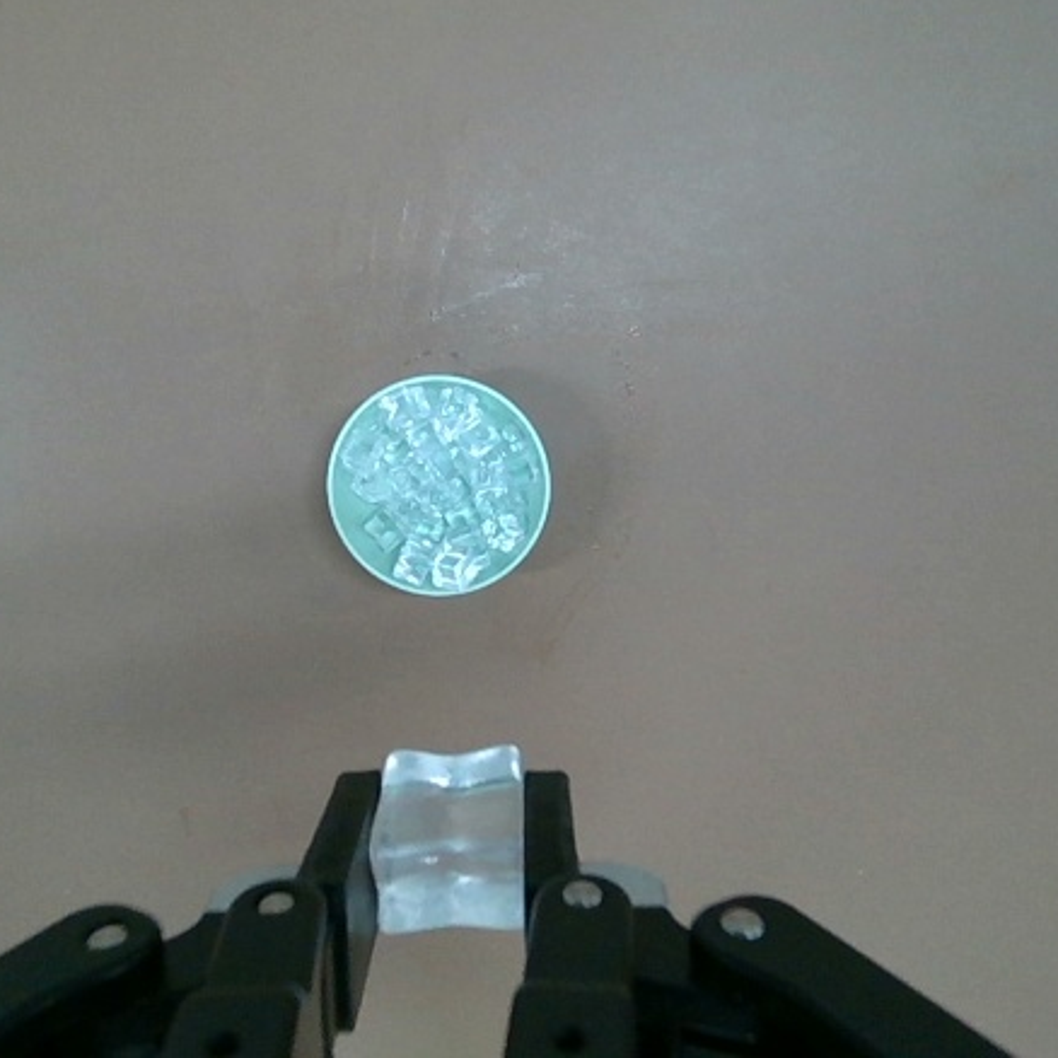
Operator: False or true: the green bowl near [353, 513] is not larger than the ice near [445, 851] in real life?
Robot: false
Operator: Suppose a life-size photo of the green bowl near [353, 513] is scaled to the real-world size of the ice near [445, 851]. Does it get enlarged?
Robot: no
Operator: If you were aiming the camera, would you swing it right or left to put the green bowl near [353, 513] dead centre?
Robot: left
